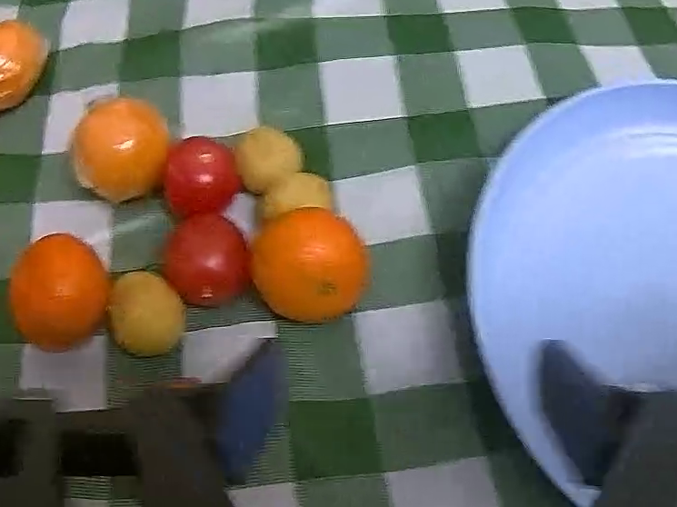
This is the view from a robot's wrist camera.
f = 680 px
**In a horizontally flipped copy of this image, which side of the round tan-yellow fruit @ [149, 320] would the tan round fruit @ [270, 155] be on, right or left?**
Left

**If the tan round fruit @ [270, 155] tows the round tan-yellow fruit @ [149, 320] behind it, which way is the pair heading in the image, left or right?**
Right

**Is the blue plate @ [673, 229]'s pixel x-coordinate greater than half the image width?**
Yes

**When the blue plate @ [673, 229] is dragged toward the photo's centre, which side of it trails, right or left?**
Right

